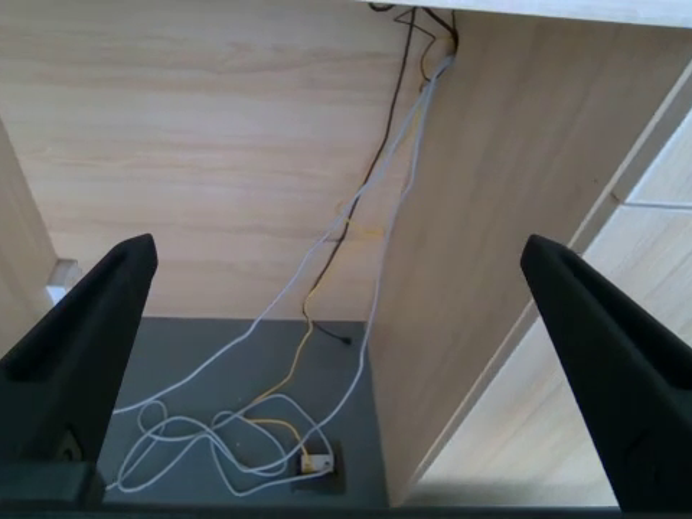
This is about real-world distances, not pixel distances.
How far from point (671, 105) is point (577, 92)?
0.113 meters

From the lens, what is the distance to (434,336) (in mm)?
775

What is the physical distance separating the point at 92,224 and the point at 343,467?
725mm

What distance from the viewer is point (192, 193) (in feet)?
3.083

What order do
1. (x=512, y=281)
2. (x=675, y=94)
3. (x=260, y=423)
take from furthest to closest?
(x=260, y=423) → (x=512, y=281) → (x=675, y=94)

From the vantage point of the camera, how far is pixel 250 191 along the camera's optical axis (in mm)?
947

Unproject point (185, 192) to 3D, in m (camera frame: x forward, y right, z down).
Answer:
(0.935, -0.314, -0.128)

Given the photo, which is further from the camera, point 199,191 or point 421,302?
point 199,191

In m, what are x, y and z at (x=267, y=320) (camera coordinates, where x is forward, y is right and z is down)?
(1.207, -0.197, 0.157)

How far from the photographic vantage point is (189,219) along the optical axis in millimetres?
983

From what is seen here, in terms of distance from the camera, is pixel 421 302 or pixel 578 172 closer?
pixel 578 172

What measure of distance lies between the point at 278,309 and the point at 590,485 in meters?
0.716

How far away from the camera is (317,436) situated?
3.425 ft

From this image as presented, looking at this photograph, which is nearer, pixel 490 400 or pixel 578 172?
pixel 578 172

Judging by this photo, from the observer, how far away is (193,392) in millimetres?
1068

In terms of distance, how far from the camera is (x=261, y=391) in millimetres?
1091

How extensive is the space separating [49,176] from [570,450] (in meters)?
0.995

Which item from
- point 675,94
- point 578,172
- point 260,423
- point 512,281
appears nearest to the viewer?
point 675,94

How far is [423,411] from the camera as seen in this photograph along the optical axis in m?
0.813

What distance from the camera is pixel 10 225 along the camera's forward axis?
2.733 feet

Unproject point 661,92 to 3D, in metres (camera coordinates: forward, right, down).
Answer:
(0.367, 0.220, -0.116)

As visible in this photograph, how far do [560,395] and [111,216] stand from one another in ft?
2.788

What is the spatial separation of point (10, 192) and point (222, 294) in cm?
48.5
